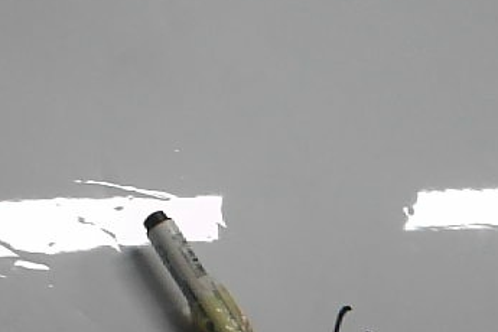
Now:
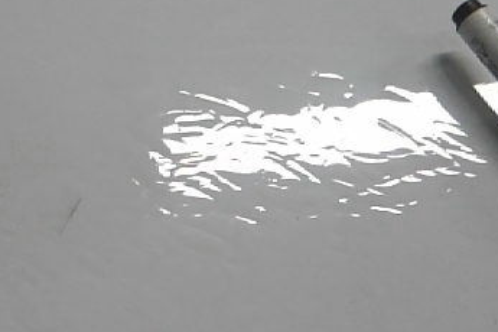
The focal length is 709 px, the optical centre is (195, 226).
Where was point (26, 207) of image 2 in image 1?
out of view
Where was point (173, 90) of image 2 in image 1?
out of view
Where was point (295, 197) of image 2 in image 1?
out of view
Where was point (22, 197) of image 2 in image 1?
out of view
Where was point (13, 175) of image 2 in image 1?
out of view
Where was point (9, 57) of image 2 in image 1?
out of view
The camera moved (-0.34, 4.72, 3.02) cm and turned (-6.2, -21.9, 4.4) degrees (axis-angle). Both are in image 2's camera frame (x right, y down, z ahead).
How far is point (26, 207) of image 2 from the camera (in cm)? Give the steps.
Same point in image 1: out of view, so can't triangulate
Estimated depth: about 28.6 cm
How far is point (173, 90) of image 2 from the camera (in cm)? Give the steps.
Same point in image 1: out of view, so can't triangulate
Estimated depth: about 31.0 cm
